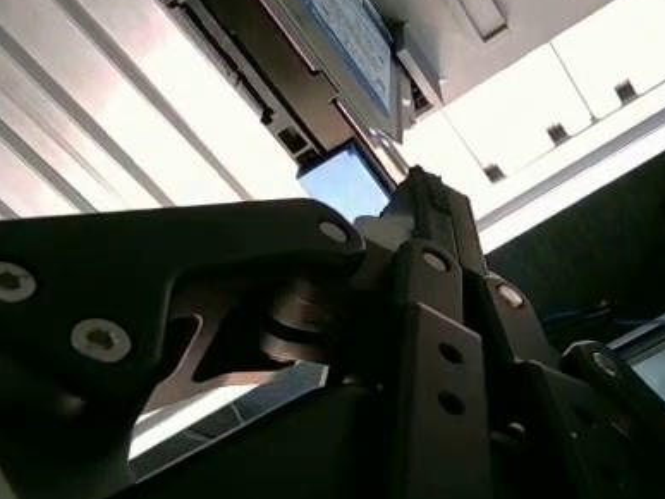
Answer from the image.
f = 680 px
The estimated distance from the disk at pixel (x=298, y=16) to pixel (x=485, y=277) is 11 centimetres.
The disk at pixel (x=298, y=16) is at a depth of 20 centimetres.
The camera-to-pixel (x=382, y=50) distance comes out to 28 centimetres.
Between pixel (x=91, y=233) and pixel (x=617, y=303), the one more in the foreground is pixel (x=91, y=233).
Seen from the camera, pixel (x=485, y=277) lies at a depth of 12 centimetres.
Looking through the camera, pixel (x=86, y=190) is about 39 centimetres away.
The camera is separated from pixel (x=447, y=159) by 37 centimetres.
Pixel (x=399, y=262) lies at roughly 11 centimetres from the camera.
